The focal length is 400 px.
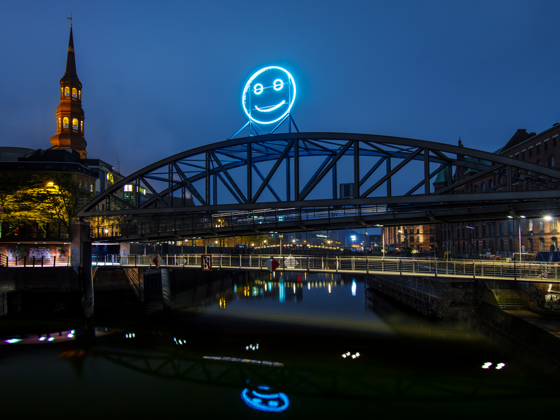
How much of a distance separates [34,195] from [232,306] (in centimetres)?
3062

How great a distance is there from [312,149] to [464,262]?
1612cm

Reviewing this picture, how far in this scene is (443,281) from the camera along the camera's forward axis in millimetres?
37051

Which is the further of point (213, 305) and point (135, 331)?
point (213, 305)

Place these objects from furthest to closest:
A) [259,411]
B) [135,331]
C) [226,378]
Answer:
[135,331] → [226,378] → [259,411]

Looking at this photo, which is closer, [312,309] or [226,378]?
[226,378]

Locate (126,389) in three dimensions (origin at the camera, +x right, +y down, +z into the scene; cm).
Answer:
(-877, 1024, 2335)

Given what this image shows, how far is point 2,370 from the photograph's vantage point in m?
25.8

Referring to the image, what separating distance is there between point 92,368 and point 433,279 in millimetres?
31931

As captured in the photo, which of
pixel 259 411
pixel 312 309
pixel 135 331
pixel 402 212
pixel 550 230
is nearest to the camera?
pixel 259 411

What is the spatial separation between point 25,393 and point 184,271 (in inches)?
2002

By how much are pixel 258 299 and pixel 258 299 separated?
1.26 feet

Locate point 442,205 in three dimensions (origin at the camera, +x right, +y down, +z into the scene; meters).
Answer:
(13.53, -0.41, 33.13)

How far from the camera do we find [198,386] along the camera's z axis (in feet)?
76.8

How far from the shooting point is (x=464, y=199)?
25.3m

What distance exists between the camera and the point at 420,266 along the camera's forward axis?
3276 cm

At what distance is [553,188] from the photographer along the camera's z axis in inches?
1013

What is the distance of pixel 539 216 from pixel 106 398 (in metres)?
29.1

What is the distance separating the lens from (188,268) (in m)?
38.6

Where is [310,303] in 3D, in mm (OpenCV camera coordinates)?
(4046, 12155, 52616)

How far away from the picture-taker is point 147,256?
139 feet

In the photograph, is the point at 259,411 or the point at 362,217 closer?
the point at 259,411

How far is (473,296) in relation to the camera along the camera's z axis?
36.7 m
